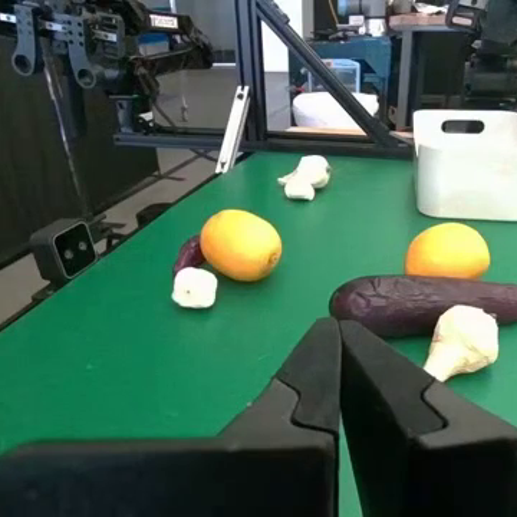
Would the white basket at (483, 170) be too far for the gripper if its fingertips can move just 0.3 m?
Yep
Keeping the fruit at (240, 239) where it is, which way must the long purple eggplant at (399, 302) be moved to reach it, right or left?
left
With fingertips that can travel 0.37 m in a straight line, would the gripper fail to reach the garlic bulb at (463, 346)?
Nope
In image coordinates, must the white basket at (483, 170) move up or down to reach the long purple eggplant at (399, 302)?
down
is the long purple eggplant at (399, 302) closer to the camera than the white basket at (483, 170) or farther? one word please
closer
